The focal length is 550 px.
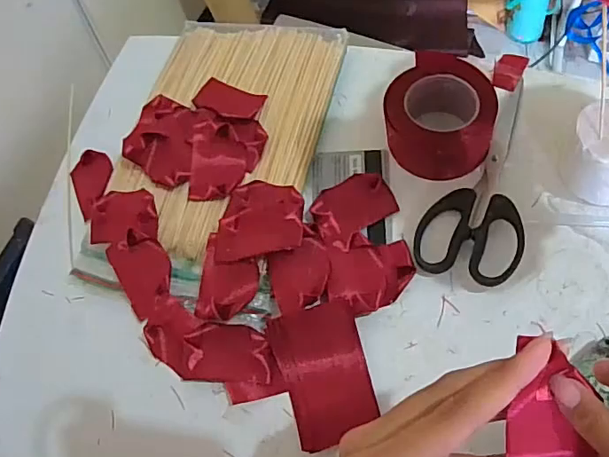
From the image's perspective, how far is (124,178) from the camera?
39.8cm

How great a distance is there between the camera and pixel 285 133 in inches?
15.67

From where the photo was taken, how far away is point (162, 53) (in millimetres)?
481

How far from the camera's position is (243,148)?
0.386 m

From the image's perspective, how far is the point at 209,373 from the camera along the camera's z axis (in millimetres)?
342

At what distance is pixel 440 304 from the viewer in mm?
339

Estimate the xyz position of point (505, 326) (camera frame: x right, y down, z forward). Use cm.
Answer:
(12.4, 6.3, 32.2)

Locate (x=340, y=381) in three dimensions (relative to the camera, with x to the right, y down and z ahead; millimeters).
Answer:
(20, 92, 323)

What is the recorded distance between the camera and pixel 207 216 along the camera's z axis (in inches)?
14.74

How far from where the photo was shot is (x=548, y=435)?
0.580ft

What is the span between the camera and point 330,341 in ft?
1.082
